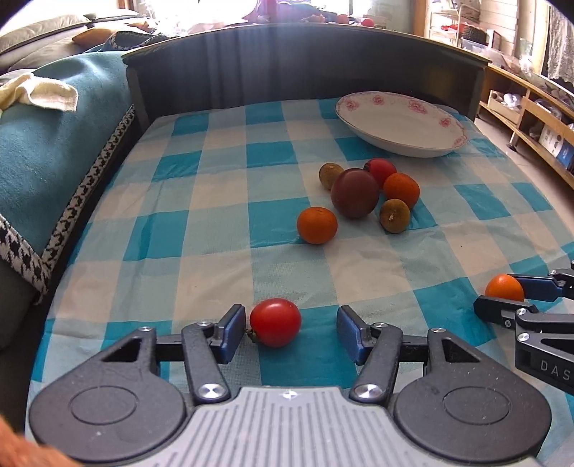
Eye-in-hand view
Which is closer to the camera if you compare the glossy red cherry tomato at column 276, row 322 and the dark purple round fruit at column 354, row 193? Answer: The glossy red cherry tomato
Which is closer to the camera if you compare the blue-and-white checked tablecloth at column 201, row 222 and the surface at column 296, row 394? Answer: The surface at column 296, row 394
Which is closer to the camera if you compare the surface at column 406, row 290 and the surface at column 254, row 132? Answer: The surface at column 406, row 290
Which is closer to the camera if you compare the surface at column 321, row 443 and the surface at column 393, row 274? Answer: The surface at column 321, row 443
Between the glossy red cherry tomato at column 276, row 322 and the blue-and-white checked tablecloth at column 201, row 222, what's the distance? Answer: 121 millimeters
Between the surface at column 254, row 132 and the dark purple round fruit at column 354, row 193, how far is it? Answer: 190 millimeters
